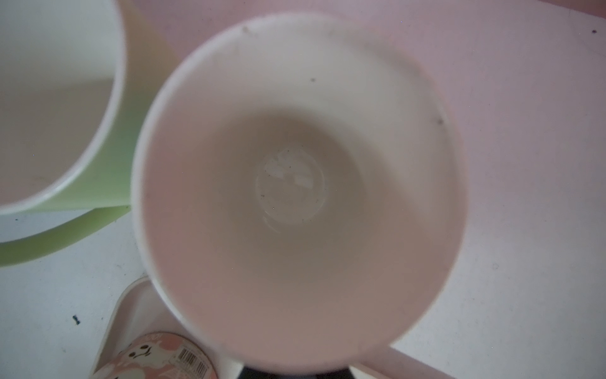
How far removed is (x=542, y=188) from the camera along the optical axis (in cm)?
14.5

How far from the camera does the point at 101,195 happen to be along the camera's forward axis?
0.245 ft

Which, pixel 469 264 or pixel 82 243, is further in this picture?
pixel 82 243

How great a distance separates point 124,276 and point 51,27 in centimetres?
15.6

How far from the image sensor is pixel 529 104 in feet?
0.48

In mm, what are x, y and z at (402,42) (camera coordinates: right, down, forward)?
(82, -100, 154)

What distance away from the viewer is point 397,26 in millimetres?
155

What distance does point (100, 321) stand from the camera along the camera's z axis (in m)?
0.17

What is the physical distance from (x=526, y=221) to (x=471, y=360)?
97mm

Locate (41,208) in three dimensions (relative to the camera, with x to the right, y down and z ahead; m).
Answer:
(-0.076, 0.006, 0.065)

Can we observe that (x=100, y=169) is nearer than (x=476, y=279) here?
Yes

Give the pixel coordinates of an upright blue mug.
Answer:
(294, 180)

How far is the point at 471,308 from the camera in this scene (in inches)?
5.77

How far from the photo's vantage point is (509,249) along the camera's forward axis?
14.6 centimetres

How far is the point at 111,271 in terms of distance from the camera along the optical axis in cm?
16.7

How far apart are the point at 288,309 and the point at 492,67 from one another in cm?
20.2

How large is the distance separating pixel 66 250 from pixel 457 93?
1.048 ft

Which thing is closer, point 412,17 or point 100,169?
point 100,169
